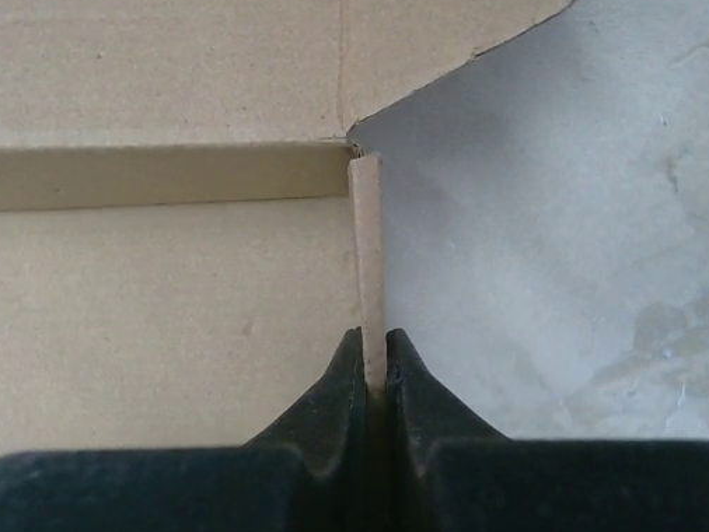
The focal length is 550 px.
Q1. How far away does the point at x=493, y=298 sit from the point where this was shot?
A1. 18 cm

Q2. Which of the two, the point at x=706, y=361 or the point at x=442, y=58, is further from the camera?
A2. the point at x=706, y=361

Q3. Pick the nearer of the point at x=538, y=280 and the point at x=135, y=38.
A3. the point at x=135, y=38

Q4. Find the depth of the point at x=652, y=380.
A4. 18 cm

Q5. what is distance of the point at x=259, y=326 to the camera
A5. 16 cm

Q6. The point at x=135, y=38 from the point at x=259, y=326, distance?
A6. 8 cm

